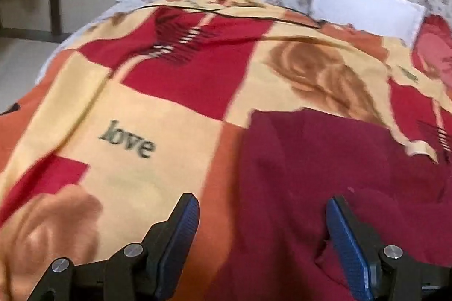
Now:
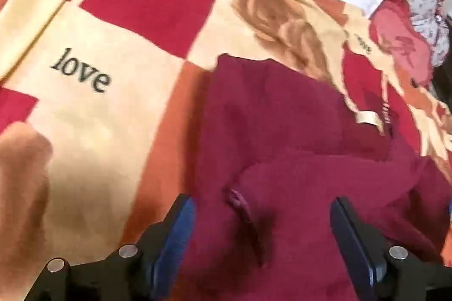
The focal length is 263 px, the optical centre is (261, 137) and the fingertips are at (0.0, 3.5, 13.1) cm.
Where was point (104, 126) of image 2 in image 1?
[151, 188]
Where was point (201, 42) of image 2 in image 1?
[239, 102]
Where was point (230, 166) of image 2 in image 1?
[271, 216]
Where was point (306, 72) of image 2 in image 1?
[349, 115]
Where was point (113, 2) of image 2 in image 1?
[152, 76]
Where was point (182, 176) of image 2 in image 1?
[226, 229]
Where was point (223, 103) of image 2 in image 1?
[259, 156]
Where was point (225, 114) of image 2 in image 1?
[262, 167]
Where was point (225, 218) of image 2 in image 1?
[268, 268]
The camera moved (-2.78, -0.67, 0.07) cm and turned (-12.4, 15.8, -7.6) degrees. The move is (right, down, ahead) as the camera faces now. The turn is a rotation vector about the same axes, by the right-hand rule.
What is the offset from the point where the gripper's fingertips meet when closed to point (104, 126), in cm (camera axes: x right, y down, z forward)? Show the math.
Match in image 1: (151, 188)
Lens distortion: too large to triangulate
Estimated depth ~ 16.6 cm
Right of the camera ~ -11.4 cm
Down from the camera ~ -0.8 cm
From the fingertips = (right, down, depth) - fingertips = (-11.4, -0.8, 16.6) - (0.0, 3.5, 13.1) = (-11.4, -4.3, 3.5) cm
If I closed now, would that point be between the fingertips? no
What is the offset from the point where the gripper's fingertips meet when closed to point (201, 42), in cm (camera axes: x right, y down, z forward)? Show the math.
Match in image 1: (239, 102)
Lens distortion: too large to triangulate
Estimated depth ~ 24.1 cm
Right of the camera ~ -5.8 cm
Down from the camera ~ -9.4 cm
From the fingertips = (right, down, depth) - fingertips = (-5.8, -9.4, 24.1) - (0.0, 3.5, 13.1) = (-5.8, -12.9, 11.0) cm
If I closed now, would that point be between the fingertips? no
